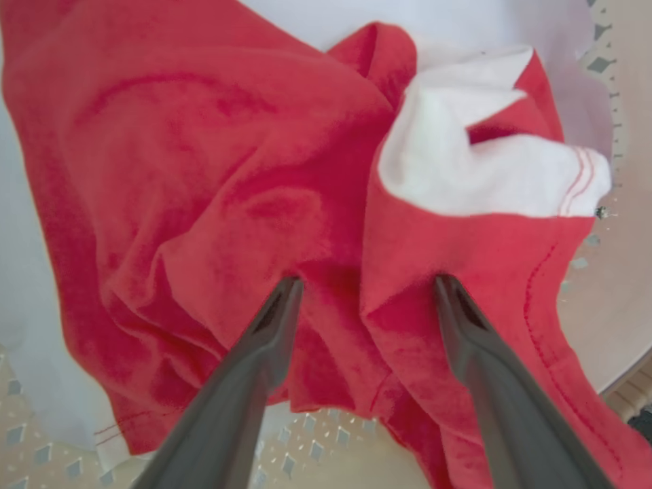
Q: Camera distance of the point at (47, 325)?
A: The point at (47, 325) sits about 149 millimeters away.
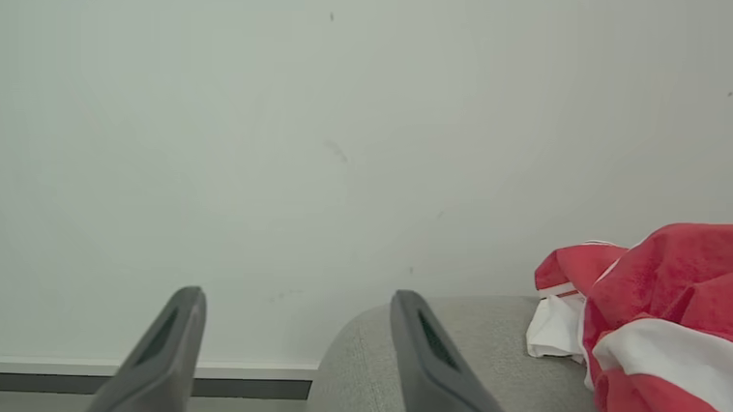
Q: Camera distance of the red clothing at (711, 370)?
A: The red clothing at (711, 370) sits about 225 millimeters away.
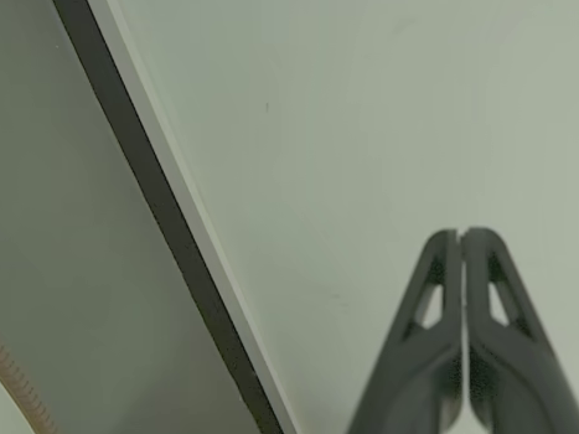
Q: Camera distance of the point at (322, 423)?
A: The point at (322, 423) sits about 1022 millimeters away.
